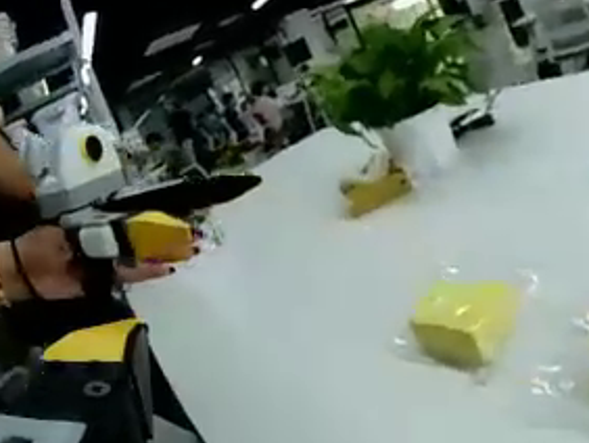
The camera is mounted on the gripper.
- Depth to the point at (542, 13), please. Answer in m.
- 3.055m
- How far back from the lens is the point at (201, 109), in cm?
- 579.1cm
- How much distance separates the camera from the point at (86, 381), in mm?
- 88mm
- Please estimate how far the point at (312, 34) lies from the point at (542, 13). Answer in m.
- 2.981m
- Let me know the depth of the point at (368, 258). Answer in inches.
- 26.8in
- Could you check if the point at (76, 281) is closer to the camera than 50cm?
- yes
